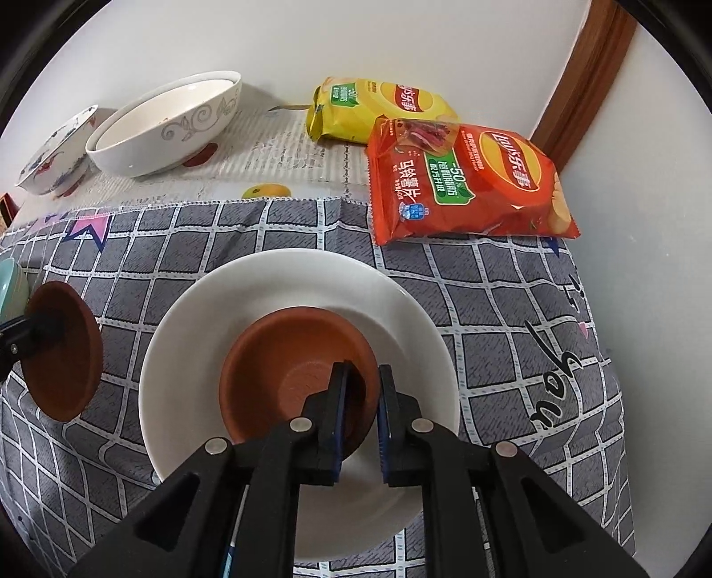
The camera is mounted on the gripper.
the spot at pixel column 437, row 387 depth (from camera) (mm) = 99
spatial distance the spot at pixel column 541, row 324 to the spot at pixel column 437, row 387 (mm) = 137
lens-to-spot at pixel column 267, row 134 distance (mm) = 252
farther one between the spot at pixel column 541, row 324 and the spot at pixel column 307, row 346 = spot at pixel column 541, row 324
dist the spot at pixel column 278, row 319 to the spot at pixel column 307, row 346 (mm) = 18
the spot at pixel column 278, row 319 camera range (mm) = 116
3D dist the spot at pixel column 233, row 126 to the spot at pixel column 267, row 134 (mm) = 60
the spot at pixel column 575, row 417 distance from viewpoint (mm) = 131
